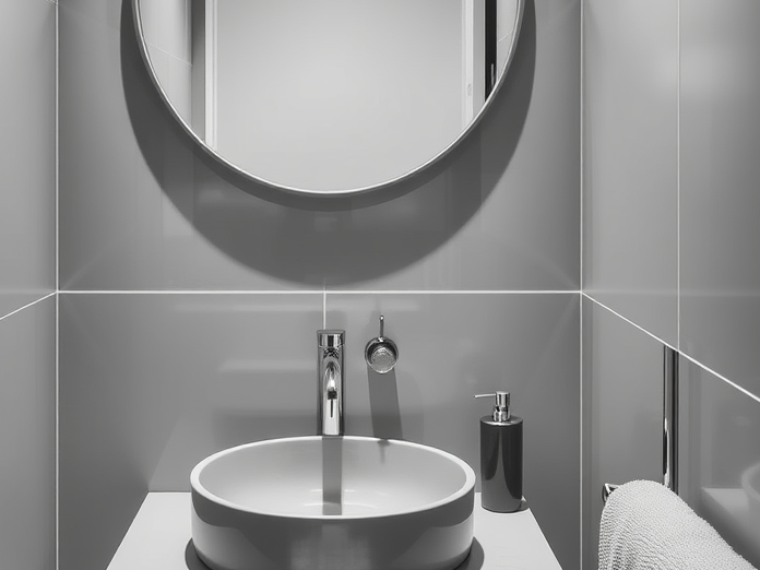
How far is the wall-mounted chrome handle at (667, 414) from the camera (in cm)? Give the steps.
Edges: (665, 345), (664, 486)
True size ≈ 18.1 cm
Size in the image = √((665 - 664)² + (486 - 345)²) = 141 px
Focal length ≈ 1090 px
Depth = focal length × true size / size in the image = 1090 × 18.1 / 141 = 139.9 cm
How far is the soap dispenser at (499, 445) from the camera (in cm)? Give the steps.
Edges: (498, 391), (504, 512)
True size ≈ 20.5 cm
Size in the image = √((504 - 498)² + (512 - 391)²) = 121 px
Depth = focal length × true size / size in the image = 1090 × 20.5 / 121 = 184.7 cm
